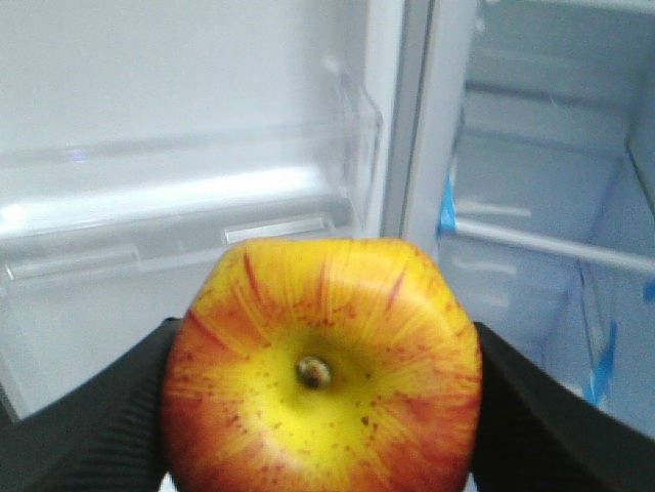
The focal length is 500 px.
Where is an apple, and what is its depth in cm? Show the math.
Position in the image: (323, 369)
Edge pixels: (167, 365), (480, 365)
Size in pixels = 480 − 167 = 313 px
Actual size ≈ 5.6 cm
Depth = focal length × actual size ÷ size in pixels = 500 × 5.6 ÷ 313 = 8.9 cm
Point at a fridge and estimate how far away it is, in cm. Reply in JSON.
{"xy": [130, 174], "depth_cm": 37.4}
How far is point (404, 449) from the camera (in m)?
0.082
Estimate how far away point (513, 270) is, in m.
1.144
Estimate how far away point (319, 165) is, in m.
0.381
